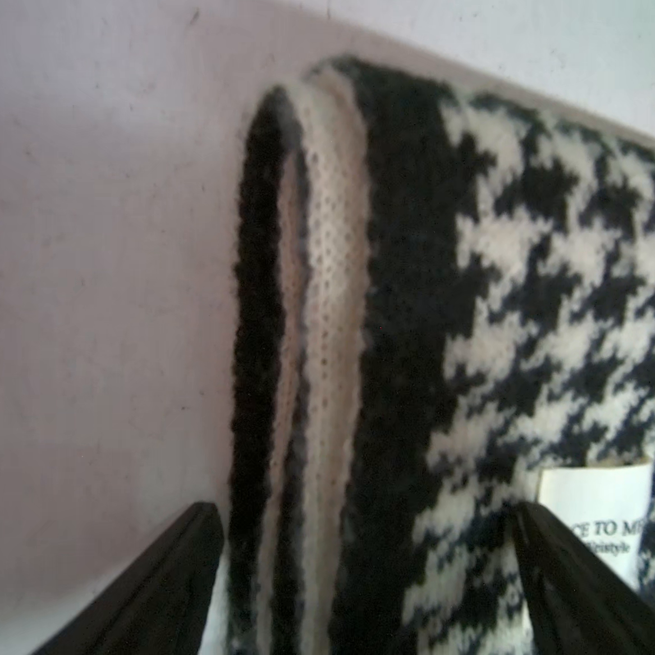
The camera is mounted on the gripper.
**Question:** Tell me the horizontal and vertical moves to align the end effector with the cloth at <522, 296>.
**Answer:** right 0.031 m, up 0.057 m

**Question:** How much left-right adjustment before the fingers are lined up with the small label at <597, 499>?
**Answer:** right 0.064 m

**Question:** How far forward must the end effector still travel before its fingertips come level with the small label at <597, 499>?
**Answer:** 0.008 m

**Question:** Along the tool's pointing axis, how far past the tip is the cloth?
**Answer:** 0.006 m

